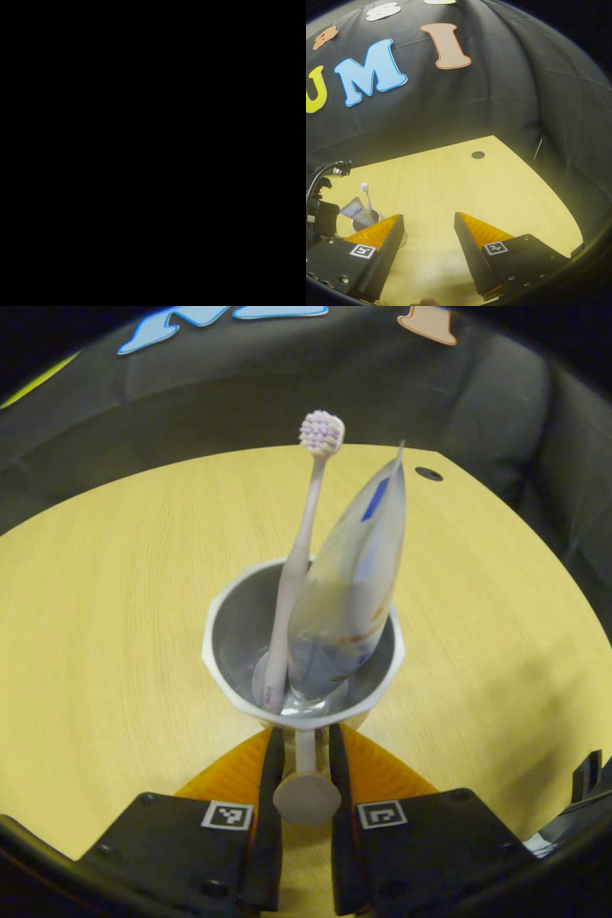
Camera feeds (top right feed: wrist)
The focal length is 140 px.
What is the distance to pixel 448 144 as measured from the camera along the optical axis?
66.7 centimetres

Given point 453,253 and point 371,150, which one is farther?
point 371,150

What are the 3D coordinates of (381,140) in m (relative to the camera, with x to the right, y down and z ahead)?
(-0.372, -0.073, 0.577)

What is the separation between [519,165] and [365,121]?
27.04 inches

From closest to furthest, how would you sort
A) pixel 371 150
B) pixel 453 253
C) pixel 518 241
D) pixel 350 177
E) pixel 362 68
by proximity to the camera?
pixel 518 241 < pixel 453 253 < pixel 362 68 < pixel 350 177 < pixel 371 150

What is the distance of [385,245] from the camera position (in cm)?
6.9

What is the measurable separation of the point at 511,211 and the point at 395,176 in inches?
16.98

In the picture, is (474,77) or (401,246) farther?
(474,77)

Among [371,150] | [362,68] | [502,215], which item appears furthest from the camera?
[371,150]

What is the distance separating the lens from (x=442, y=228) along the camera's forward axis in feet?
0.927

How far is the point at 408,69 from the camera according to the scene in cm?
43.0

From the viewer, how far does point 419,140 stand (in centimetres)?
62.3

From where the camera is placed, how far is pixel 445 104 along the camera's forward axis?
55.4 centimetres

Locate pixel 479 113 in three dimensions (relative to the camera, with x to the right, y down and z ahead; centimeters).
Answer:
(10.3, -20.6, 60.7)

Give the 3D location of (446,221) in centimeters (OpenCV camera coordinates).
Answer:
(-2.4, 19.3, 30.2)

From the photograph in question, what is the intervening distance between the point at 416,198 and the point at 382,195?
0.126 metres

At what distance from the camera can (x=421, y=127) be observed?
1.936ft

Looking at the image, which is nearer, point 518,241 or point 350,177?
point 518,241

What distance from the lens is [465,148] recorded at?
61.8cm

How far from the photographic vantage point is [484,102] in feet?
1.901

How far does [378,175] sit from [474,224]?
524 mm

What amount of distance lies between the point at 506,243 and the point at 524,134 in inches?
27.27

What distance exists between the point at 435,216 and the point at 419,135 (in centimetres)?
42.6
